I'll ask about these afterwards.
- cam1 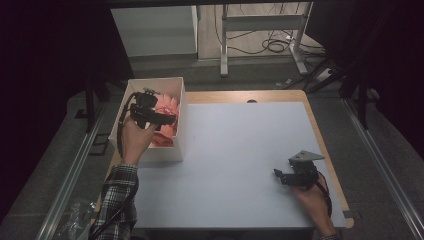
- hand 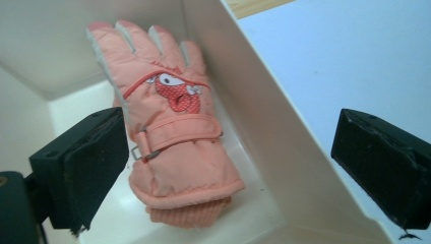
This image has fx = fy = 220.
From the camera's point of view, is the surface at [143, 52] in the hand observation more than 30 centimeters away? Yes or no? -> No
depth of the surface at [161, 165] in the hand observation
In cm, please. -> 16.7
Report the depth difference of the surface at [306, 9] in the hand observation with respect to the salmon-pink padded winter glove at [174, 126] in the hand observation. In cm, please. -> 17.4
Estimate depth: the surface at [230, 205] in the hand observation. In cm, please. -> 23.9
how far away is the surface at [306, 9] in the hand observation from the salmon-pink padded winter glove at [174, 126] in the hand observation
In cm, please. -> 30.8
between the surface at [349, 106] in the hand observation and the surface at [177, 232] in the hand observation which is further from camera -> surface at [349, 106] in the hand observation
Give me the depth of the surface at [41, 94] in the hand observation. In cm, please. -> 27.2
